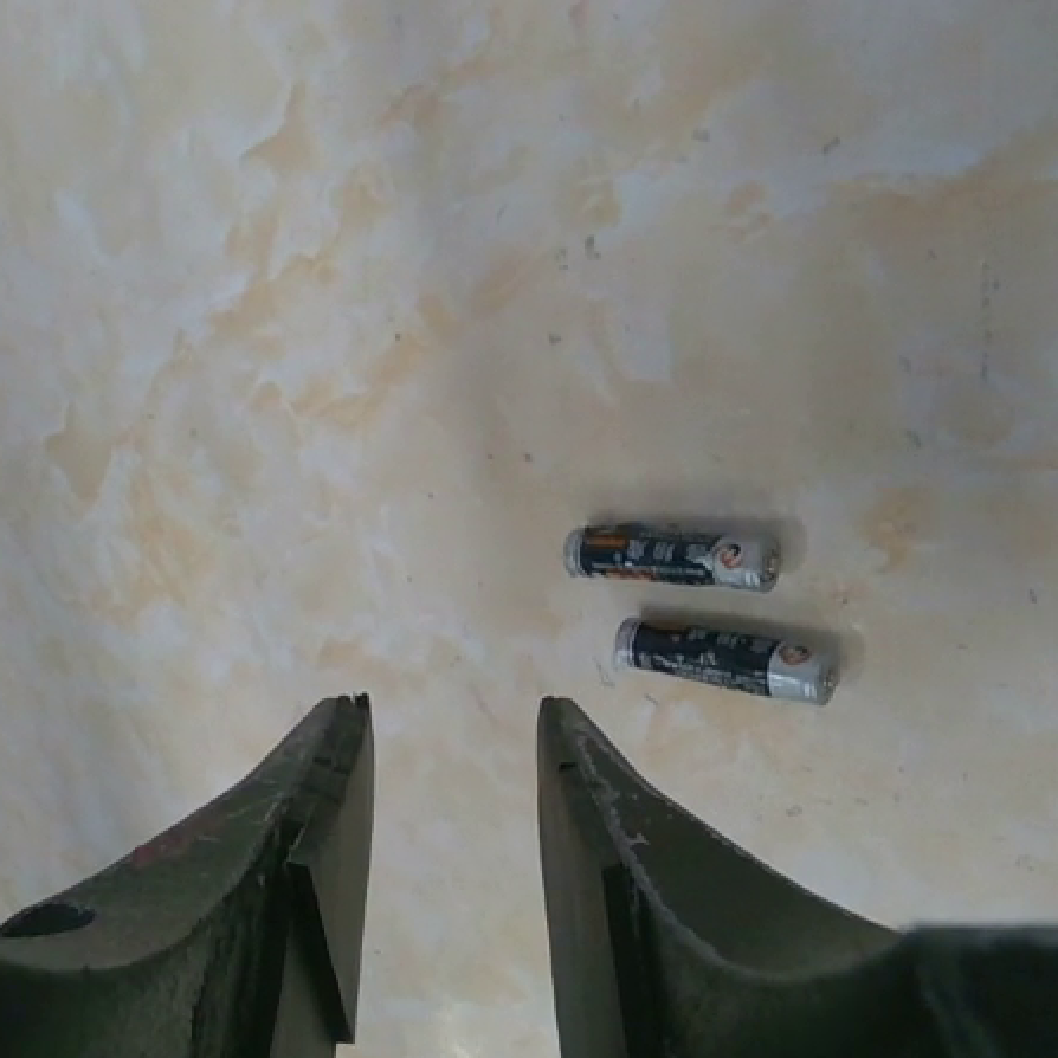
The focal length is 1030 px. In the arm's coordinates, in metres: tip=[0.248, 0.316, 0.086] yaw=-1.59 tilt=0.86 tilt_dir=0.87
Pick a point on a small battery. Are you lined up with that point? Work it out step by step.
Small battery: at (758, 663)
Where the gripper would land if it went straight down: (694, 585)
Offset right in the picture ≈ 0.018 m
Offset up in the picture ≈ -0.008 m
Picture right, in the arm's axes = (cos(yaw), sin(yaw)) = (cos(-1.59), sin(-1.59)) = (-0.019, -1.000)
Picture up, in the arm's axes = (-sin(yaw), cos(yaw)) = (1.000, -0.019)
Move = offset right × picture right + offset up × picture up = 0.018 × (-0.019, -1.000) + (-0.008) × (1.000, -0.019) = (-0.008, -0.018) m
Target = tip + move = (0.248, 0.316) + (-0.008, -0.018) = (0.240, 0.298) m
Distance to move = √((-0.008)² + (-0.018)²) = 0.01970 m
Lined up (within 0.02 m)? 0.01970 < 0.02, so yes
